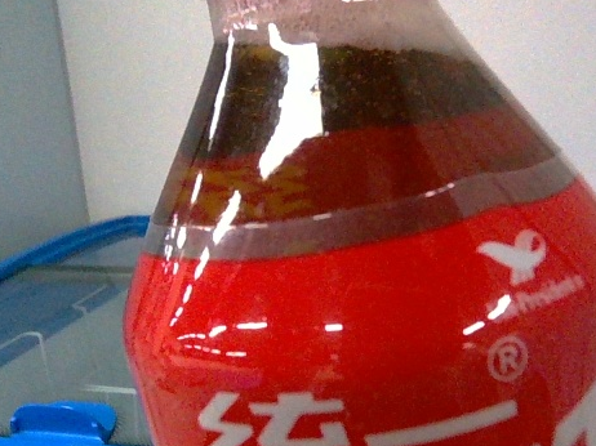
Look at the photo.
Tell me the distance from the camera to the spot at pixel 83,214. Tell me briefly.
Answer: About 975 millimetres from the camera.
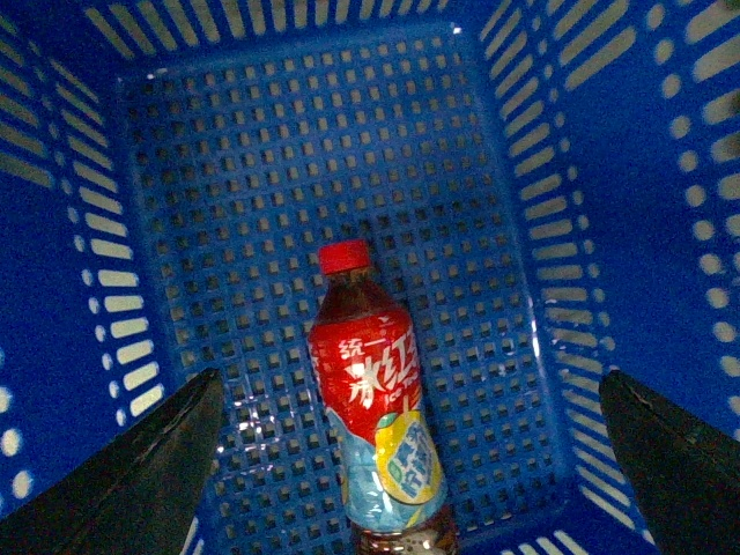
Tell me the distance from the camera to the blue basket at pixel 230,152. Tell me briefly.
Answer: About 320 millimetres from the camera.
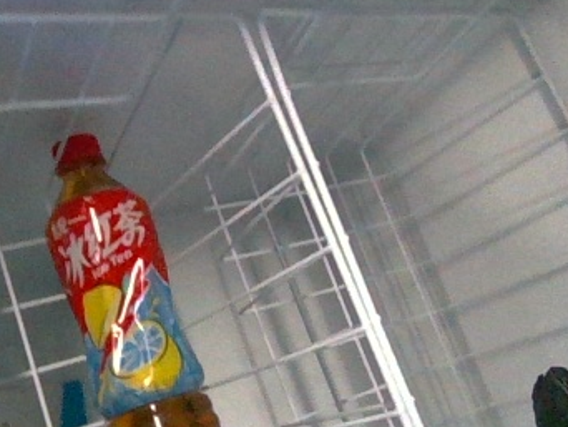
Tell me the distance from the camera to the spot at pixel 547,166. Tell me briefly.
Answer: About 502 millimetres from the camera.
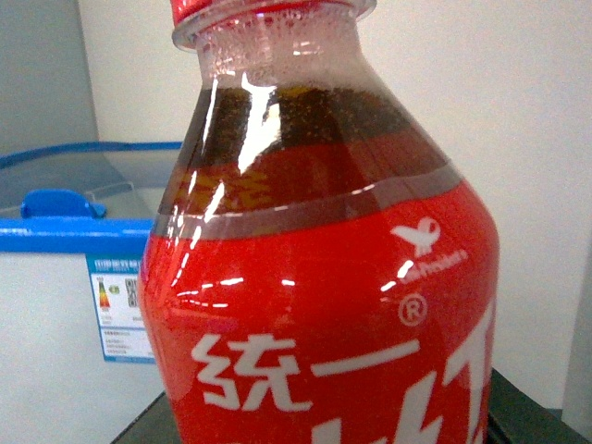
Tell me the distance from the camera to the spot at pixel 282,369. Tell me briefly.
Answer: About 63 millimetres from the camera.
